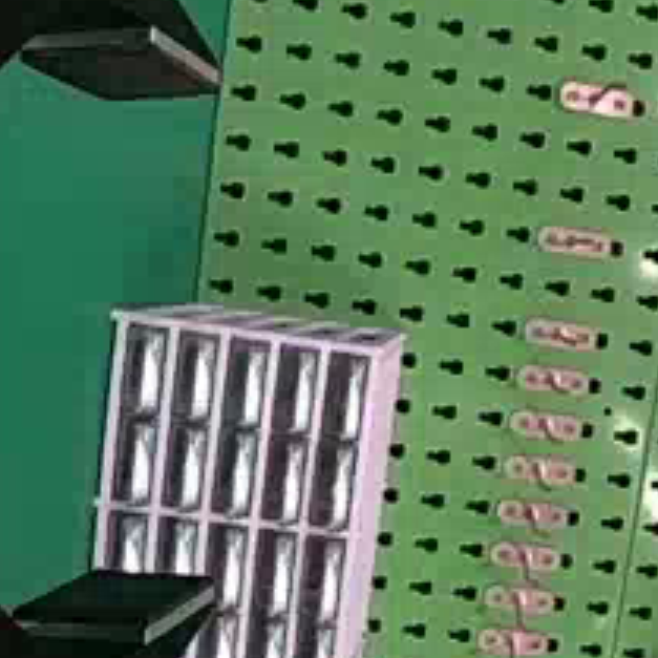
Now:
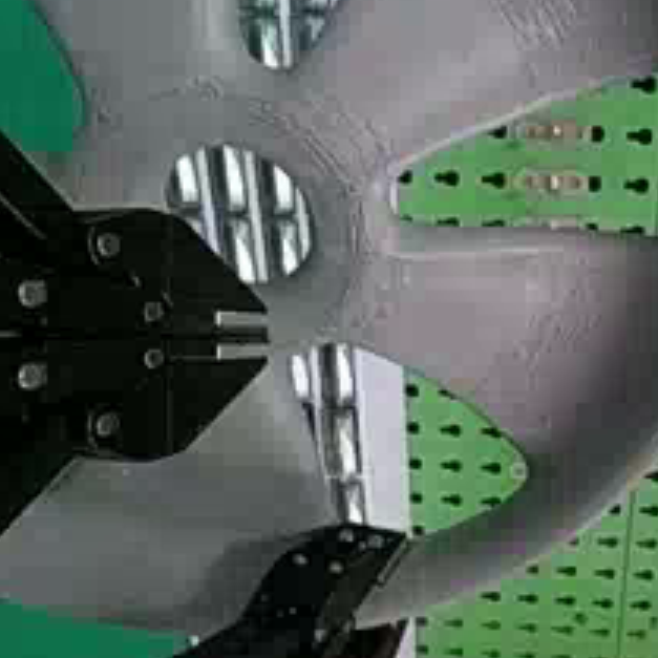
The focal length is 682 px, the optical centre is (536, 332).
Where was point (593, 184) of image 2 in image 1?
[563, 557]
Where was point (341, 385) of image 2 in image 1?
out of view
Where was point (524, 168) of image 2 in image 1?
[502, 542]
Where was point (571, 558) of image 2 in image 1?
out of view
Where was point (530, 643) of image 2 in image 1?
out of view
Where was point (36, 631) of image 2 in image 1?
out of view
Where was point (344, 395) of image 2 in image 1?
out of view
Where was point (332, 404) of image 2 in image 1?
out of view
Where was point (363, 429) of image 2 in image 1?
out of view
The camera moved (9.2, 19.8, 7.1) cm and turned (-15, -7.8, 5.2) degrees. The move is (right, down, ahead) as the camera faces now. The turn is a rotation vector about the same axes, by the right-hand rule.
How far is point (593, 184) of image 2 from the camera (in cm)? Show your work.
Same point in image 1: (563, 557)
Lens distortion: small
Corrected for the turn = (563, 557) rotated by (15, 7.8, -5.2) degrees = (666, 365)
Disparity in y = 365 − 184 = 181 px
Pixels from centre = 365 − 332 = 33 px
Depth = (focal length × move down − pixels from centre × move ahead) ÷ disparity = (682 × 19.8 − 33 × 7.1) ÷ 181 = (13503.6 − 234.3) ÷ 181 = 13269.3 ÷ 181 = 73.3 cm
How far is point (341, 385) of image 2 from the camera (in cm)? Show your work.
Same point in image 1: out of view, so can't triangulate
Estimated depth ≈ 62.9 cm
